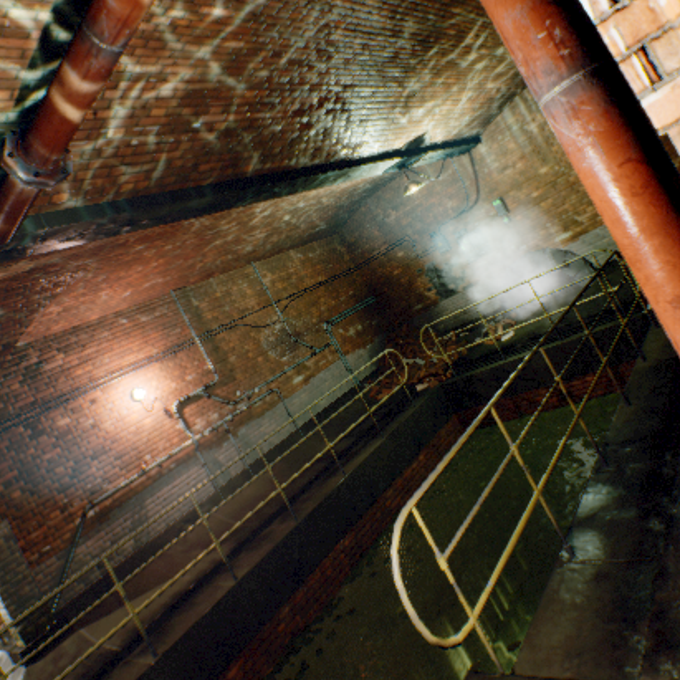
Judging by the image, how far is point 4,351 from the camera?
24.9 feet

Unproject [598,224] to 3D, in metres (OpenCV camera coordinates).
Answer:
(5.39, -2.46, 10.67)

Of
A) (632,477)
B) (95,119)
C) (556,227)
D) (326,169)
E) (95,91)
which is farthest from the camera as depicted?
(556,227)

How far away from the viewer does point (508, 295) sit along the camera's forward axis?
12.2 m

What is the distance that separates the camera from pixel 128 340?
987cm

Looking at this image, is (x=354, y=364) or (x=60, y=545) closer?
(x=60, y=545)

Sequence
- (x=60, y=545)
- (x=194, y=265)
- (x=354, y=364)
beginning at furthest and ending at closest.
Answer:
(x=354, y=364), (x=194, y=265), (x=60, y=545)

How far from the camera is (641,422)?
17.9ft

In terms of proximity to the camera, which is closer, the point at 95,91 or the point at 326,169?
the point at 95,91

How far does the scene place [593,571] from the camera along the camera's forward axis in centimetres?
390

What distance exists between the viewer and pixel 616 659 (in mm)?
3162

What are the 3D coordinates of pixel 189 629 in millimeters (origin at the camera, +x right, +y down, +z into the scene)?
(-1805, 3446, 6865)

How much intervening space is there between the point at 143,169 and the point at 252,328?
7.08 metres

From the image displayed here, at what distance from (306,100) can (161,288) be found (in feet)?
19.2

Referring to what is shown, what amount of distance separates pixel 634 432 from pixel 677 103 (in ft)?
16.3

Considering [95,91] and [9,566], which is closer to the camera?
[95,91]

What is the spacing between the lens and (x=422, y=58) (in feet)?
20.6

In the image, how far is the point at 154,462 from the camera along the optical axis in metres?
9.47

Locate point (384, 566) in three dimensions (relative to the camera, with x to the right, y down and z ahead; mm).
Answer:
(764, 3712, 9241)

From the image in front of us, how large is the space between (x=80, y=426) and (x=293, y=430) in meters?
4.28

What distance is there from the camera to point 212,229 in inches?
355

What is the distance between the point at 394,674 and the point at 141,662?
400cm

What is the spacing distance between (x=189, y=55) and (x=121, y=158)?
45.0 inches
